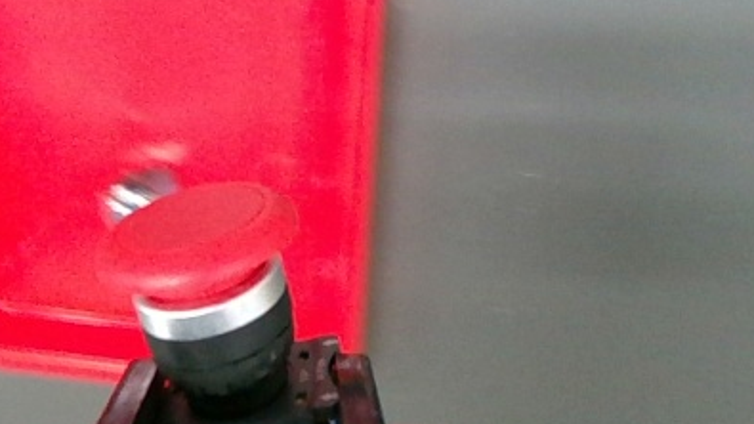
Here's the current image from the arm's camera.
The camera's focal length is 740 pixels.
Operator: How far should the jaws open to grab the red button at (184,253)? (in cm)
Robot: 3.7 centimetres
